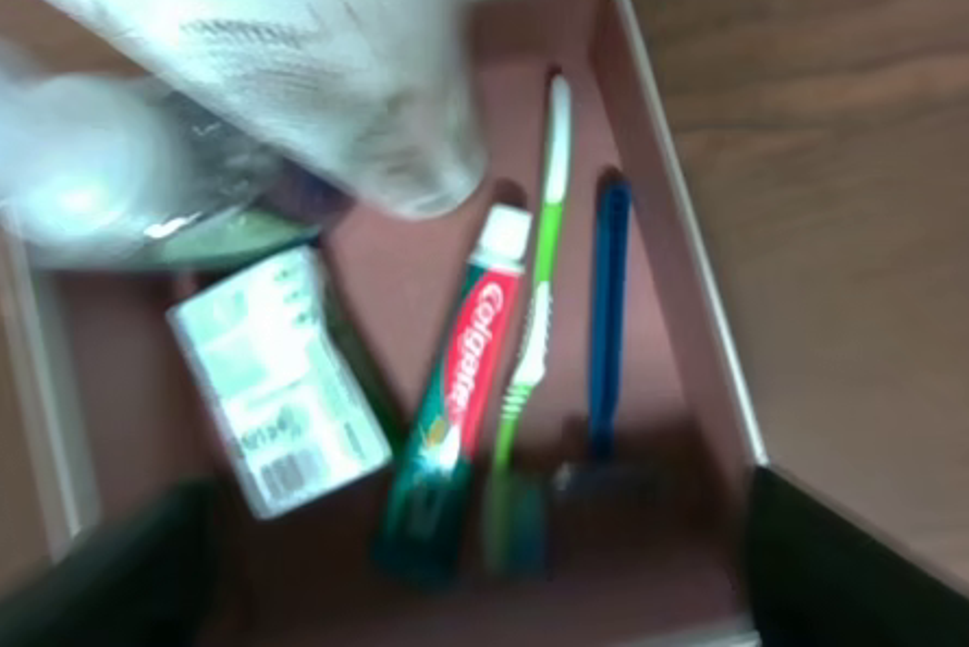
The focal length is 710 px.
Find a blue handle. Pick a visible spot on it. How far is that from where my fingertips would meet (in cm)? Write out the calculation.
Where the fingertips would meet: at (455, 506), depth ≈ 9.5 cm
Blue handle: at (615, 203), depth ≈ 27.2 cm
Forward = object depth − fingertip depth = 27.2 − 9.5 = 17.7 cm
Right of the fingertips ≈ 5.9 cm
Down from the fingertips ≈ -5.4 cm
Distance = √(forward² + right² + down²) = √(17.7² + 5.9² + (-5.4)²) = 19.4 cm
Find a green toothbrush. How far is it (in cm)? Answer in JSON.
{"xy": [512, 504], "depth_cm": 26.7}
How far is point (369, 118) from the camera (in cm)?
14.0
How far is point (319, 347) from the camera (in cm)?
25.5
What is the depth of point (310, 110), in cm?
13.8
